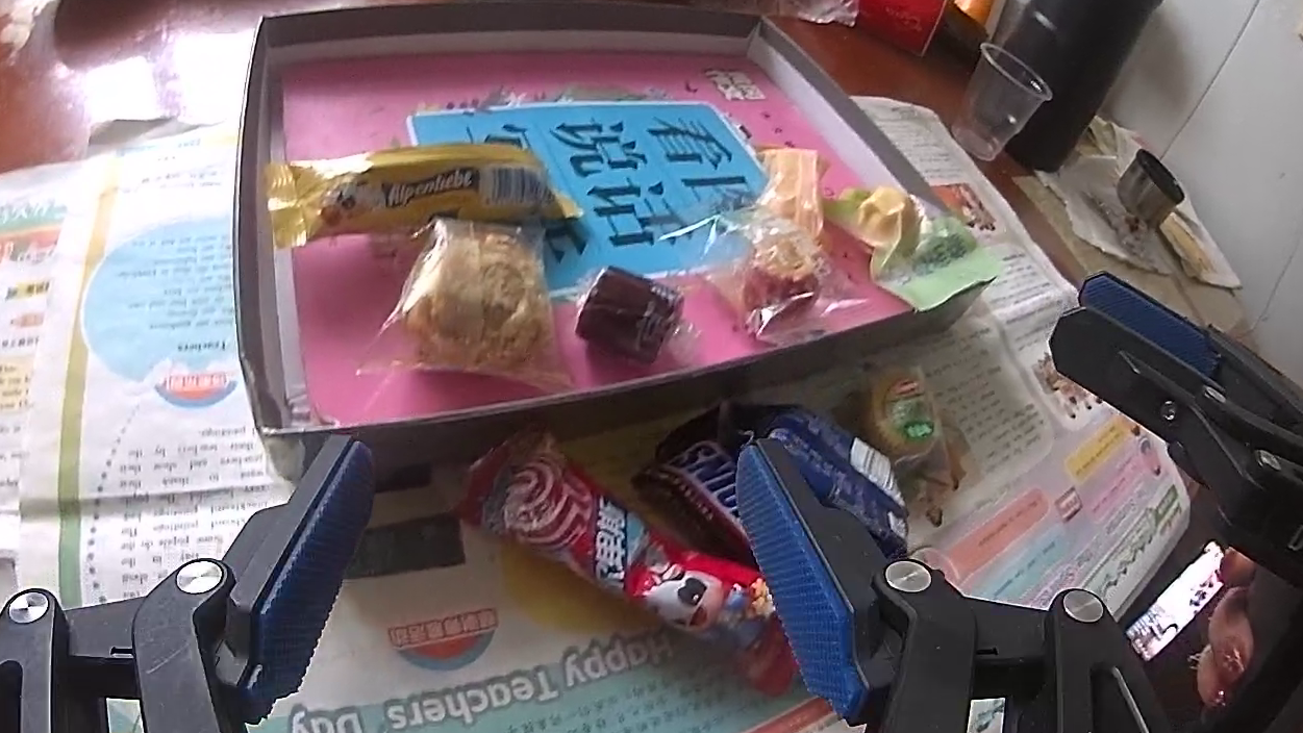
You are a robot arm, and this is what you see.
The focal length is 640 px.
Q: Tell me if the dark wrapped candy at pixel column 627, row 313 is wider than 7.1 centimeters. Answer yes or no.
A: No.
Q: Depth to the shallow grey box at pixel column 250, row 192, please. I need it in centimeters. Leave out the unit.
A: 21.0
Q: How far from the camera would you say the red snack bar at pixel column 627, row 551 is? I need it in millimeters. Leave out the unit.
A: 162
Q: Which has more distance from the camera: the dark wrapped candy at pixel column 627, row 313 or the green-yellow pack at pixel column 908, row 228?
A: green-yellow pack
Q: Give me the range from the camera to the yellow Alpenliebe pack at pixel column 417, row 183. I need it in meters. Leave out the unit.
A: 0.222
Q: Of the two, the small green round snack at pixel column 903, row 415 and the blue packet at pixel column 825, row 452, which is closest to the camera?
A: blue packet
